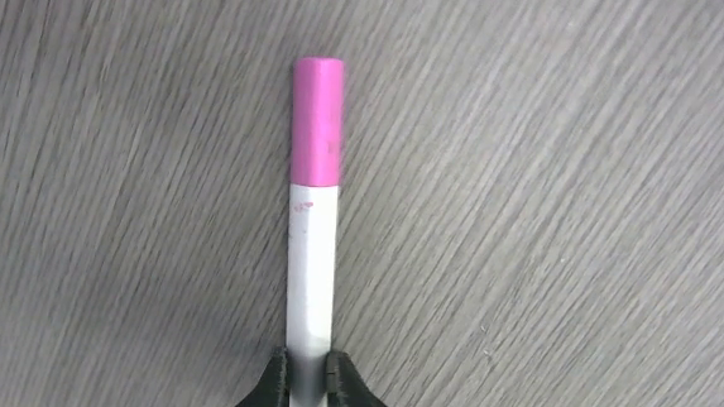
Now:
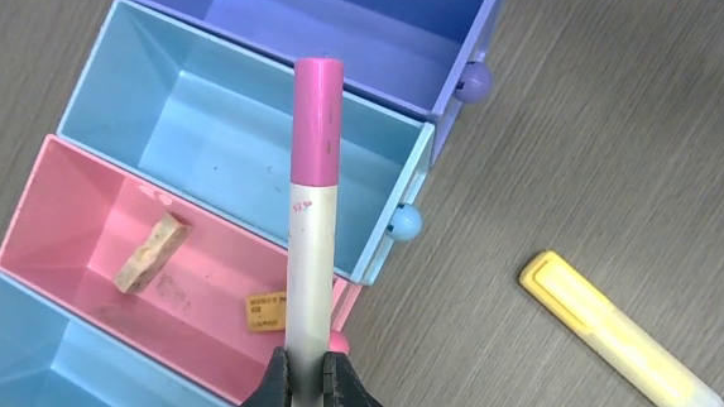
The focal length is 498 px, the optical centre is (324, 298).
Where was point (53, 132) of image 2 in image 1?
out of view
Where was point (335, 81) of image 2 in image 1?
moved
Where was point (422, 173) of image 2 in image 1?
out of view
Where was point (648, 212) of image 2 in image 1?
out of view
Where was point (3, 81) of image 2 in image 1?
out of view
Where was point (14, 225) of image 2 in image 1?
out of view
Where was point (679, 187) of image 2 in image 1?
out of view
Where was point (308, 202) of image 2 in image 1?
moved
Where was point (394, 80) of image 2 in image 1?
out of view
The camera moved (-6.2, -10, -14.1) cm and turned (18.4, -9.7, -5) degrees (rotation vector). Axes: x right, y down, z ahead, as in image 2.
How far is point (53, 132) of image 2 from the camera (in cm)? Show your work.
Match in image 1: out of view, so can't triangulate
Depth by eye ≈ 32.4 cm
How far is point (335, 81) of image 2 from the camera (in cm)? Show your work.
Match in image 1: it moved, so can't triangulate
Depth by eye ≈ 12.0 cm
